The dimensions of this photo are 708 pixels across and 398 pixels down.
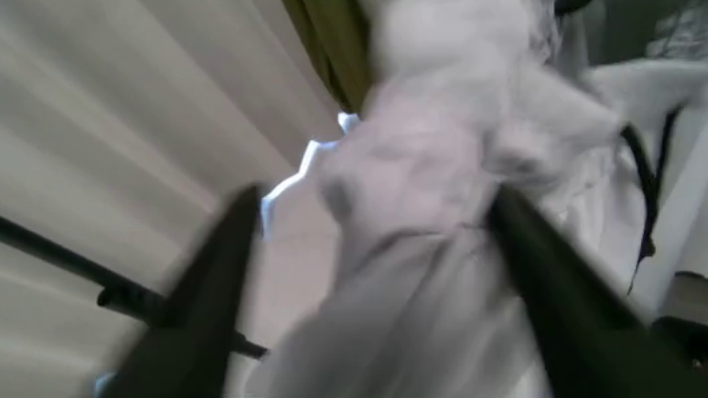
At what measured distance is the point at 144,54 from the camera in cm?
100.7

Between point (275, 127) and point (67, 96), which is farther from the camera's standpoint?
point (275, 127)

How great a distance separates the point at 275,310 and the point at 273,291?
64mm

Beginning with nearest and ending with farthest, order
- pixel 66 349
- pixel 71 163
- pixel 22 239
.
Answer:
1. pixel 22 239
2. pixel 71 163
3. pixel 66 349

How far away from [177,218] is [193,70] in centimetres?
45.5

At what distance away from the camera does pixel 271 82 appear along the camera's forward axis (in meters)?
1.28

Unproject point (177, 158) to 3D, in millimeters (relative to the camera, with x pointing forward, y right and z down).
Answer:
(1179, -490, -112)

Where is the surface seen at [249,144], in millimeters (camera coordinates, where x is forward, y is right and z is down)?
(1339, -328, -167)

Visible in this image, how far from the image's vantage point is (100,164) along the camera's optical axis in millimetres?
1062

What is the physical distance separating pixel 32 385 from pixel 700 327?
1.57 meters

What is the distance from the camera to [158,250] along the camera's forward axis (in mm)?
1303

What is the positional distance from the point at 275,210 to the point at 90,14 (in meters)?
0.79

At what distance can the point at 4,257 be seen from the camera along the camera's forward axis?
0.96 metres

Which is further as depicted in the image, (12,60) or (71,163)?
(71,163)

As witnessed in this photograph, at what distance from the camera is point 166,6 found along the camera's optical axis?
3.220 feet

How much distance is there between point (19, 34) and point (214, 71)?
0.43 meters

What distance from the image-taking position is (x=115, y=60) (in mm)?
971

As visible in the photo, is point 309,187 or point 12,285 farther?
point 309,187

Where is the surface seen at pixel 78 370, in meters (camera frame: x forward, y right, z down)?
(1.271, -0.843, 0.525)

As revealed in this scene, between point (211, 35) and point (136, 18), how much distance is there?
7.25 inches

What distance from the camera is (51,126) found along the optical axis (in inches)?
37.09

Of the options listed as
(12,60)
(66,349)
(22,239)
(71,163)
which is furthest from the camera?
(66,349)

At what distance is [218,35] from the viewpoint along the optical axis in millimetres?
1100
